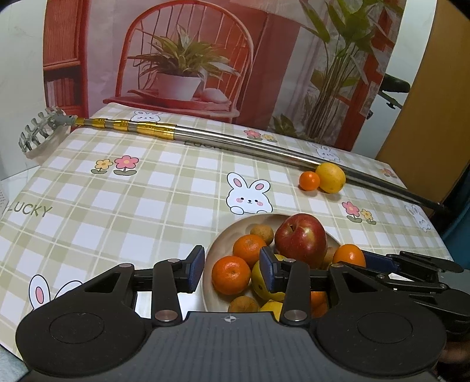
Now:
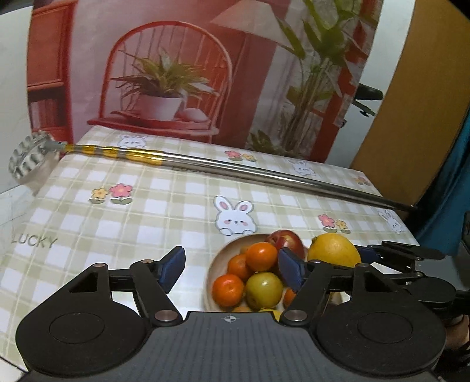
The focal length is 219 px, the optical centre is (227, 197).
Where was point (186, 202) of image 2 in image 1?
[196, 177]
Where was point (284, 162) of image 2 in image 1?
[307, 146]
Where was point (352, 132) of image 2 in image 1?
[378, 124]
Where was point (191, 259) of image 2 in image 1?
[193, 237]
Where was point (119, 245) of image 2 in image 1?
[115, 217]
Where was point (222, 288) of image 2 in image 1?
[224, 272]
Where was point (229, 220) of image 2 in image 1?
[242, 199]
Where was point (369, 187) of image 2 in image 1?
[395, 180]
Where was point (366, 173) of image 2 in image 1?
[392, 166]
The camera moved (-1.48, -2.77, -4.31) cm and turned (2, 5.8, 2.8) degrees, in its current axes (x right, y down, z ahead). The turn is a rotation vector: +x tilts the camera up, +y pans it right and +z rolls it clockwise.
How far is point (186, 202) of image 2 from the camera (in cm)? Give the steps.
Same point in image 1: (196, 177)
Lens distortion: small
With the camera's turn undone = (196, 177) rotated by (-2, -5.8, -2.8) degrees = (172, 186)
Shift in y = 186 - 202 = -16 px
Pixels from centre = 186 - 197 = -11 px
Depth = (focal length · move down - pixels from centre · move ahead) / shift = (219 · (-2.77) - (-11) · (-4.31)) / (-16) = (-606.63 - 47.41) / (-16) = -654.04 / (-16) = 40.9 cm
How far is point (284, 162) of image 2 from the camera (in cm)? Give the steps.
Same point in image 1: (307, 146)
Lens distortion: too large to triangulate
Depth ≈ 65.0 cm
